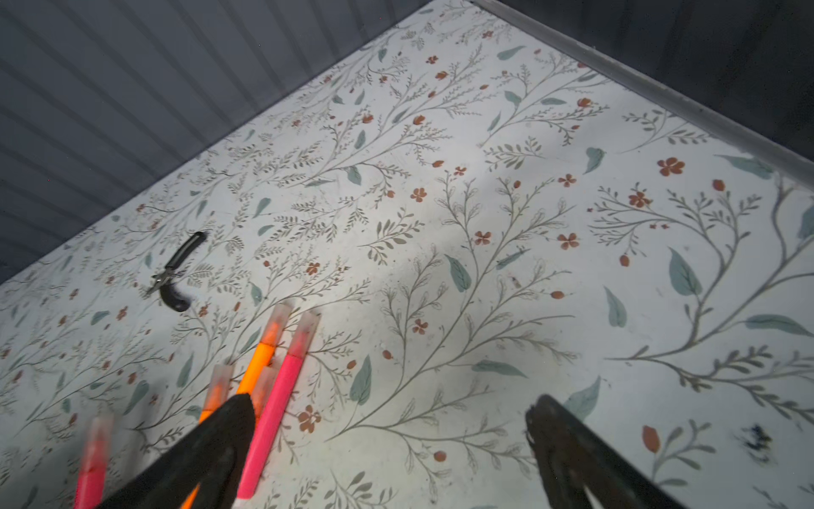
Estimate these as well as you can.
<question>By how much should the gripper move forward to bring its tips level with the small translucent pinkish cap located at [269, 372], in cm?</question>
<answer>11.1 centimeters.</answer>
<question>Give the lateral move that would center the gripper on the small translucent pinkish cap located at [269, 372]. Use cm.</question>
<answer>10.1 centimeters left.</answer>
<question>Sideways move to line up with the pale pinkish pen cap located at [306, 327], please. Use cm.</question>
<answer>7.2 centimeters left.</answer>
<question>Along the gripper's axis, how far is the pale pinkish pen cap located at [306, 327] ahead of the jaws, in cm?</question>
<answer>13.3 centimeters.</answer>
